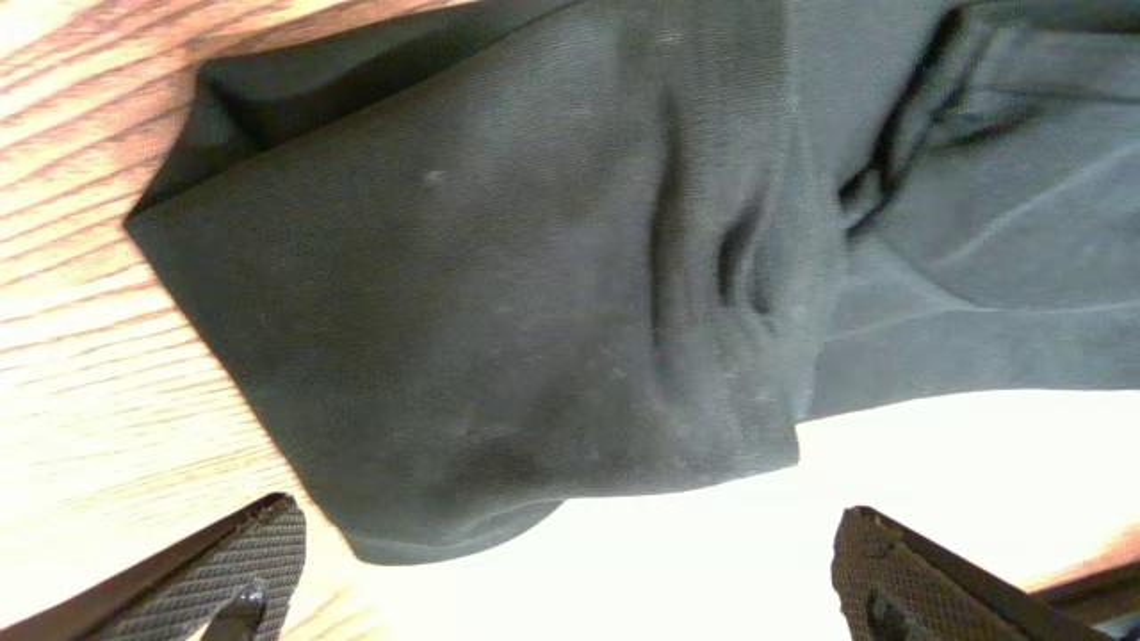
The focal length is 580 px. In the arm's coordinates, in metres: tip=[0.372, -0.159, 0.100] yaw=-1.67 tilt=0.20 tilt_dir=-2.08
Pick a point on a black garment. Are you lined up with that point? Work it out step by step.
Black garment: pixel (512, 223)
Where the gripper would land: (511, 276)
Error right in the image ≈ 0.001 m
Error up in the image ≈ 0.016 m
Image right, in the arm's axes = (cos(yaw), sin(yaw)) = (cos(-1.67), sin(-1.67)) = (-0.099, -0.995)
Image up, in the arm's axes = (-sin(yaw), cos(yaw)) = (0.995, -0.099)
Move = error right × image right + error up × image up = 0.001 × (-0.099, -0.995) + 0.016 × (0.995, -0.099) = (0.016, -0.003) m
New position = tip + move = (0.372, -0.159) + (0.016, -0.003) = (0.388, -0.162) m
Distance to move = √(0.016² + (-0.003)²) = 0.016 m
Lined up (within 0.02 m)? 0.016 < 0.02, so yes
